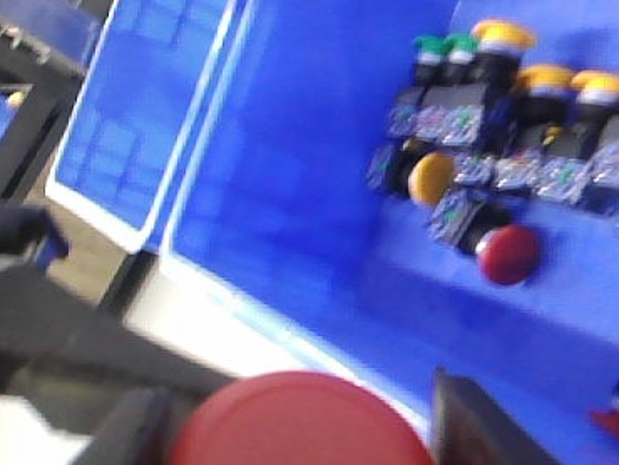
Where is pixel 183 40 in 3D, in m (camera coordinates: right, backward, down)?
(-0.149, -0.967, -0.226)

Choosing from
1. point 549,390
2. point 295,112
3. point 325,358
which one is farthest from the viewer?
point 295,112

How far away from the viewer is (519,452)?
9.2 cm

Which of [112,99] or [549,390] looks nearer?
[549,390]

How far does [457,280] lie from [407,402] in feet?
0.845

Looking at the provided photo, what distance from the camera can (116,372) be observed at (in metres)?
0.168

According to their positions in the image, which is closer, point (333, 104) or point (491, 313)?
point (491, 313)

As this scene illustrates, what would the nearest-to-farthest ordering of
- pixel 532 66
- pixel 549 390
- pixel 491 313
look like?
pixel 549 390 → pixel 491 313 → pixel 532 66

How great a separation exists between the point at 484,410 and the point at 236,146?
49.2 centimetres

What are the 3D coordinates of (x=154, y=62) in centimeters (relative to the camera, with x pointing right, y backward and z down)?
(-18.2, -96.2, -20.0)

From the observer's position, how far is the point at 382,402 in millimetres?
106

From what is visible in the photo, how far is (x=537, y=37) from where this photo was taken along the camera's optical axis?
560 mm

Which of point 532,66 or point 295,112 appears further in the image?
point 295,112

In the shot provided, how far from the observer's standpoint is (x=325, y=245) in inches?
24.65

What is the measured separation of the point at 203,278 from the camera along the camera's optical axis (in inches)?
19.32

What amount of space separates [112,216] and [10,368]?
52.4 cm

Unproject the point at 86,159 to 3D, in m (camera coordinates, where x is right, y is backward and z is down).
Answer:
(-0.259, -0.948, -0.084)

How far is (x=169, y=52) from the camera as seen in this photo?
965 mm

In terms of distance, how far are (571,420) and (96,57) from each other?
69.7cm

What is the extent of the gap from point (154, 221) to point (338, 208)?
0.139 m

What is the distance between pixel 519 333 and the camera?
1.623 ft

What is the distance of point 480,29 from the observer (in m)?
0.517

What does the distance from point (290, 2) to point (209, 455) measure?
52.4 centimetres
